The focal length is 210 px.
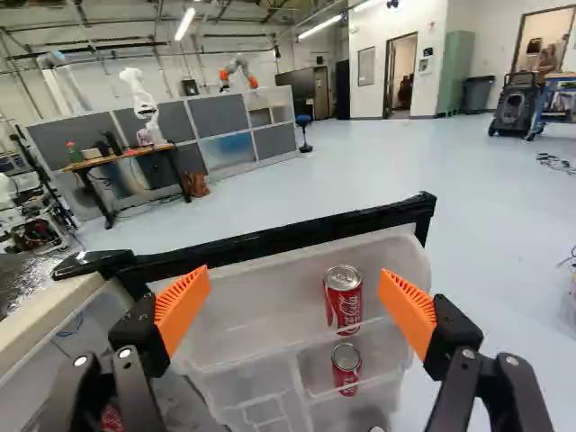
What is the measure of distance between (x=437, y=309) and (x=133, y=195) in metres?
3.676

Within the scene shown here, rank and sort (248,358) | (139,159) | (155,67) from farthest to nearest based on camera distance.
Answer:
(155,67) > (139,159) > (248,358)

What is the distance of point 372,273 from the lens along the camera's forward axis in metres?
0.345

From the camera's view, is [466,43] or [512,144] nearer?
[512,144]

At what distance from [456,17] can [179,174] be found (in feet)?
24.310

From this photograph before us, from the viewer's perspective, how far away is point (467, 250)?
1400mm

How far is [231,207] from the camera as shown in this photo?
8.345 ft

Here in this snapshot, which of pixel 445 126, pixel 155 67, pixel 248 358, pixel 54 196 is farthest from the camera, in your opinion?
pixel 155 67

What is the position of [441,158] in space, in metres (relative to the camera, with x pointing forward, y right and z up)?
(3.033, 2.044, 0.953)

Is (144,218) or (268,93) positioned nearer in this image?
(144,218)

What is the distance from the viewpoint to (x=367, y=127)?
6.340 m

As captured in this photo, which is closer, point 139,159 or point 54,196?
point 54,196

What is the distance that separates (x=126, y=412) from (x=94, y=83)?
29.506 feet

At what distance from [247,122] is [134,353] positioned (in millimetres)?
3900

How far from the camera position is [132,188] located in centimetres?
289.3

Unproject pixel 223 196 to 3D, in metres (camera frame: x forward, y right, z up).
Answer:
(2.875, -0.990, 0.390)

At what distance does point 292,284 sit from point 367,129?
668.5 cm

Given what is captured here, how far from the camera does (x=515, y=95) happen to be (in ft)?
10.694

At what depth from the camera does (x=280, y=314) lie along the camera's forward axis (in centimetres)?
35.8

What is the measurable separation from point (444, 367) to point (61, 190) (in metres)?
3.715

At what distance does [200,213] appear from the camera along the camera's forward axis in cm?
250.4

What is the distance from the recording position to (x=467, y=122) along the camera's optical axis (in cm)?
510.2

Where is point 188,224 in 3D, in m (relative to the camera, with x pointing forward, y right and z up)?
(2.285, -1.163, 0.013)
